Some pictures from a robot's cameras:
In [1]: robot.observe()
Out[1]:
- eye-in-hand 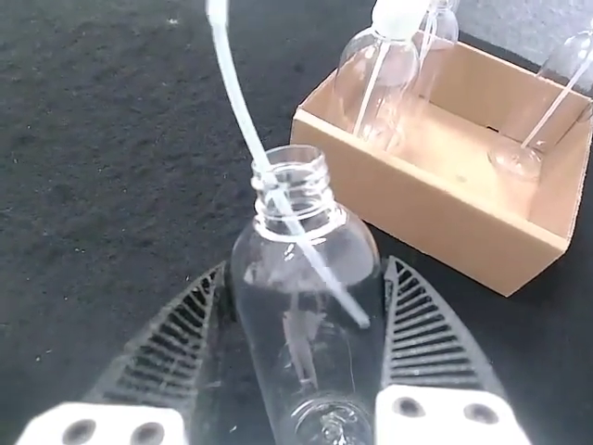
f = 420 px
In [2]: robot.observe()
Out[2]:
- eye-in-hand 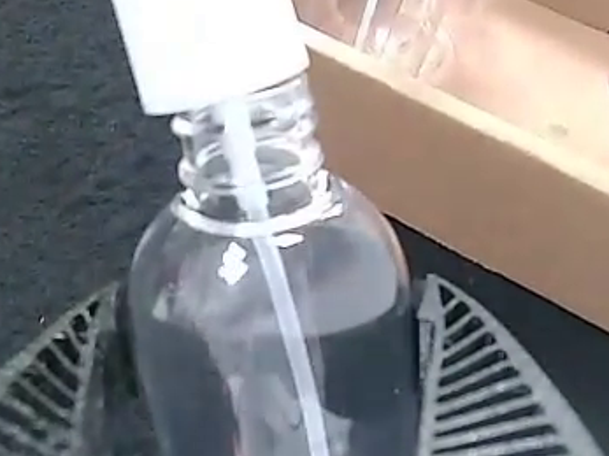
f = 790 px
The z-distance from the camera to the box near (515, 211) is 24.3 centimeters.
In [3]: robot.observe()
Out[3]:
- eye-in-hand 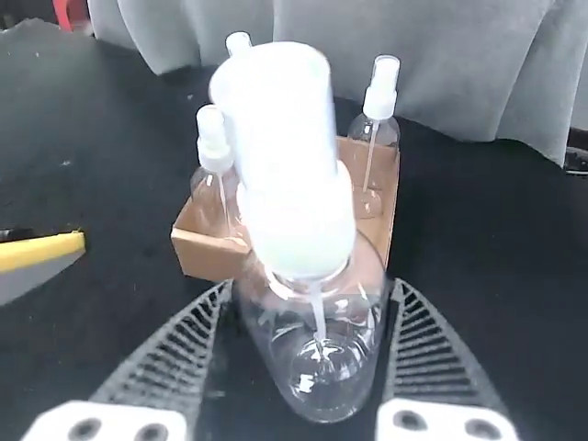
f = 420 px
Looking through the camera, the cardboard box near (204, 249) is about 29.1 centimeters away.
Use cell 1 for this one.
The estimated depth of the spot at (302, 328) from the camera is 11.9 centimeters.
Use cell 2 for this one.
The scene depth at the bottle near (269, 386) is 11.6 centimeters.
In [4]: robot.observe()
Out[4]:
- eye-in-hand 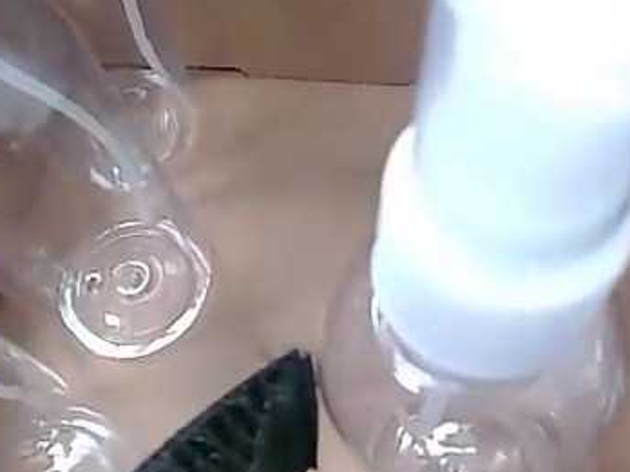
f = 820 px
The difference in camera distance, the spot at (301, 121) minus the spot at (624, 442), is 7.4 centimeters.
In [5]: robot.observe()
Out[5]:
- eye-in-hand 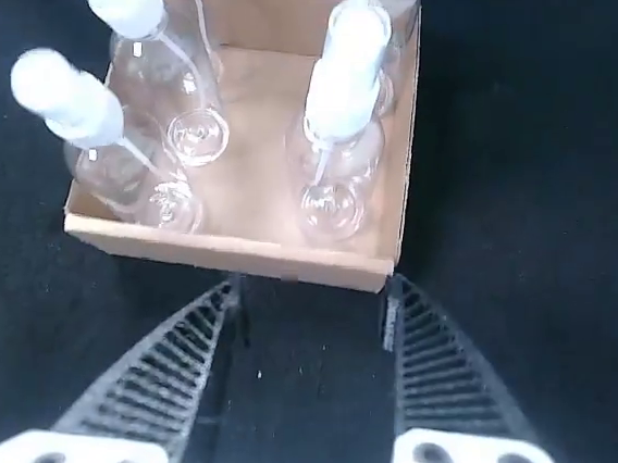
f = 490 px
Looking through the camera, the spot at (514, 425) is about 8.5 centimeters away.
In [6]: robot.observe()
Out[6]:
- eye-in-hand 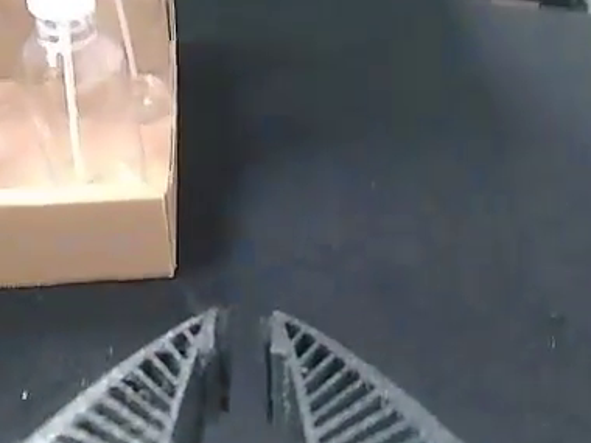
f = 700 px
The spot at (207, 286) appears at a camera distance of 28.8 centimeters.
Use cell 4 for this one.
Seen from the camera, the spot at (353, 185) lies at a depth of 21.3 centimeters.
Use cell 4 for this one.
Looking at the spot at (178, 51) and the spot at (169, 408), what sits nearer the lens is the spot at (169, 408).
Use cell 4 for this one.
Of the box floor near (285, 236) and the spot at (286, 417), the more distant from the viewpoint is the box floor near (285, 236).
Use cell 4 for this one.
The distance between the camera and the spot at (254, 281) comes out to 20.6 centimeters.
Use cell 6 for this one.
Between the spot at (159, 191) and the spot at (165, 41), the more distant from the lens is the spot at (165, 41).
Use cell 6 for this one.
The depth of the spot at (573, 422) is 25.6 centimeters.
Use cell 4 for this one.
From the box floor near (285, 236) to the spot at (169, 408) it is 5.0 centimeters.
